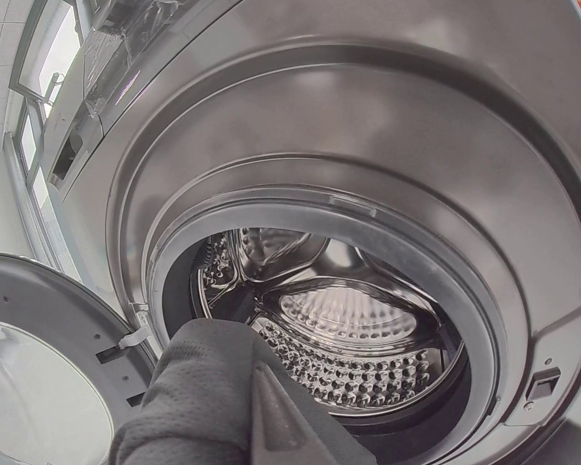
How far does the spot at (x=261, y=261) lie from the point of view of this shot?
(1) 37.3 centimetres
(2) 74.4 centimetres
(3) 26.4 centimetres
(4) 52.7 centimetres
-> (4) 52.7 centimetres
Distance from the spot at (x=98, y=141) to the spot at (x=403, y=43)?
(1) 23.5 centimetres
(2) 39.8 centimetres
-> (1) 23.5 centimetres
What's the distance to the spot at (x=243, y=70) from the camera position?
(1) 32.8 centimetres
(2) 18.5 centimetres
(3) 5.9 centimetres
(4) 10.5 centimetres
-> (4) 10.5 centimetres
